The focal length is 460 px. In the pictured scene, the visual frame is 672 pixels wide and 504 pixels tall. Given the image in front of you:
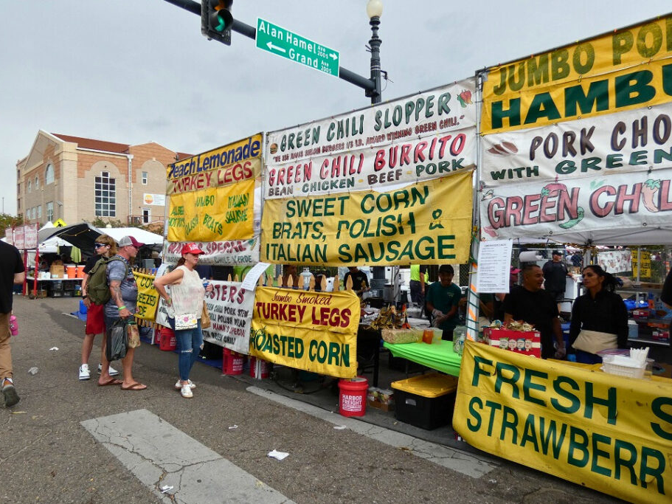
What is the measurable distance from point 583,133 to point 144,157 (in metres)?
53.7

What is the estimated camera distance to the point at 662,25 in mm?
3660

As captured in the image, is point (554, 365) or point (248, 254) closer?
point (554, 365)

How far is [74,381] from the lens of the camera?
6.37 meters

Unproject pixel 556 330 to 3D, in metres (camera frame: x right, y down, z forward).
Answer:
(2.74, 0.97, 5.82)

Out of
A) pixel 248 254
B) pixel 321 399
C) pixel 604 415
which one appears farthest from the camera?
pixel 248 254

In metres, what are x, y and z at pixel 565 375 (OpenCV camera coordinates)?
(1.92, 1.03, 3.91)

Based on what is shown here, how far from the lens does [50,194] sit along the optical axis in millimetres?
49782

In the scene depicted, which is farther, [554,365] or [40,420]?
[40,420]

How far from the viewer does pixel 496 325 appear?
15.4 ft

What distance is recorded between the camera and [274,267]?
7.02 m

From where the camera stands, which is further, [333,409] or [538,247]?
[538,247]

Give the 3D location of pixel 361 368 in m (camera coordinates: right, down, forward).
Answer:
(0.37, 1.72, 6.82)

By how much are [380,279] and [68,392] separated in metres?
11.2

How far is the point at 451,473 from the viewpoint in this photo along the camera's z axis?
13.1 feet

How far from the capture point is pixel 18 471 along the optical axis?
12.3ft

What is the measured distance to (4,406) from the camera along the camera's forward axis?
17.2 ft

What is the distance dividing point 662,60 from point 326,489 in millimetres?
4268

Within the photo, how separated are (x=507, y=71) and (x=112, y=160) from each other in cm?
5211

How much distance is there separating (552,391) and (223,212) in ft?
18.5

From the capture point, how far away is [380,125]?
5.56 meters

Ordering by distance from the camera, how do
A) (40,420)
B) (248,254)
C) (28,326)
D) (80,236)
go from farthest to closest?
(80,236), (28,326), (248,254), (40,420)

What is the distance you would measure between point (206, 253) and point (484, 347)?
5.26m
